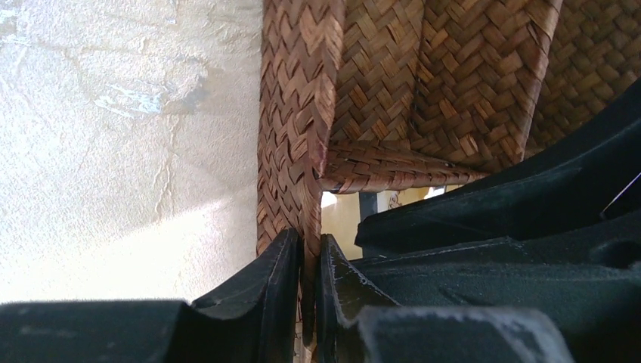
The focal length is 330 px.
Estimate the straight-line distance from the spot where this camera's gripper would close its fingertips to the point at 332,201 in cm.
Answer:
4.8

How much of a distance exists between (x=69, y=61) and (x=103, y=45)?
0.014 metres

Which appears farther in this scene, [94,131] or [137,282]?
[137,282]

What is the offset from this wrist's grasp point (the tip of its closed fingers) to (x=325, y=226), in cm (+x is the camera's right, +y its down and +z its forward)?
(0.8, 0.2, 5.0)

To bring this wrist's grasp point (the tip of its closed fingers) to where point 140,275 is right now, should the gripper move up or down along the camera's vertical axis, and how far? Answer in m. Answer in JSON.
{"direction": "down", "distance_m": 0.023}

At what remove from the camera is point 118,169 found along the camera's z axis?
0.480 ft

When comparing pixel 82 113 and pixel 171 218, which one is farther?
pixel 171 218

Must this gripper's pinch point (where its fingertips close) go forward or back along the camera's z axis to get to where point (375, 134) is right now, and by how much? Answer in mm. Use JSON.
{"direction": "forward", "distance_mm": 42}

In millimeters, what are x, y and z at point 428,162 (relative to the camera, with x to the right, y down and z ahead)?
(53, -10, 168)

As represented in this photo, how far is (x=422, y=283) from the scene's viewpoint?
10.1cm

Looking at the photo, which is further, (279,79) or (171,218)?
(171,218)

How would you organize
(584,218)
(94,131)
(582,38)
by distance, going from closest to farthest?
1. (584,218)
2. (94,131)
3. (582,38)

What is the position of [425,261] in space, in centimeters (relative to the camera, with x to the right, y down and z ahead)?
(3.2, 2.5, 10.3)

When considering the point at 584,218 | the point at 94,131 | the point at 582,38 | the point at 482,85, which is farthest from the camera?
the point at 582,38

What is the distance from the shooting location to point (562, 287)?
0.081 metres

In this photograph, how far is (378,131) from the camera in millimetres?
190

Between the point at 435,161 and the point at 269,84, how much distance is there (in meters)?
0.093

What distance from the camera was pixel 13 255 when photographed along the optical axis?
138mm

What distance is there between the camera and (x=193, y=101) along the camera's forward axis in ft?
0.500

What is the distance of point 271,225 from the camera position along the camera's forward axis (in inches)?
6.25

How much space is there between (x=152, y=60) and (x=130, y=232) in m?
0.081

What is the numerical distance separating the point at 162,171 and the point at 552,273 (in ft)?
0.514

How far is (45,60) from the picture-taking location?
0.124 m

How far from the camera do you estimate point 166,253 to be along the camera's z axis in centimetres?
16.8

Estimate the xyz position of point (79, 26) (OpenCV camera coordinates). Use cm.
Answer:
(-9.6, -6.1, 12.6)

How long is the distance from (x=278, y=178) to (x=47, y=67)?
99 mm

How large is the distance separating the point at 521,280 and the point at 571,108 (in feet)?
0.584
